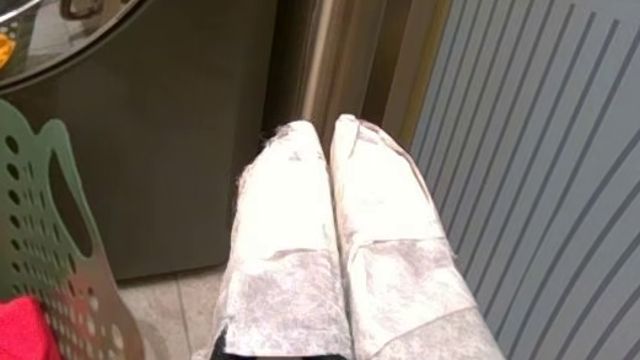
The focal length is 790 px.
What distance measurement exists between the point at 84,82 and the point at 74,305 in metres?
0.215

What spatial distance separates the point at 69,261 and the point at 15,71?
18.6 centimetres

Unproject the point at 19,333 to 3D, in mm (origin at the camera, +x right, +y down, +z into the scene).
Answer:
(-270, 137, 686)

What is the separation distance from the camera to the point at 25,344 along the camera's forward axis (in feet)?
2.243

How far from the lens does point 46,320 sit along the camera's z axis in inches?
28.52

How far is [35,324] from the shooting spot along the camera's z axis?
69.6cm

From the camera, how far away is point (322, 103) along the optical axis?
82.1 cm

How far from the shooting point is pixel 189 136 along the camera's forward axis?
2.668 feet

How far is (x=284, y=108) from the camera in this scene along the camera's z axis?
86.2cm

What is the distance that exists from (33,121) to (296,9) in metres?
0.278

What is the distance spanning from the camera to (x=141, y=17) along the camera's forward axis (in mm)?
699

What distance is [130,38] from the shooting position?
0.708 meters

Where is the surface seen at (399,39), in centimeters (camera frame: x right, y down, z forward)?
(7.4, -13.5, 76.5)

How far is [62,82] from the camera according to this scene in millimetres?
713

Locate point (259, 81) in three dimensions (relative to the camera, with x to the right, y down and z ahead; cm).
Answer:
(-6.4, -10.0, 80.2)
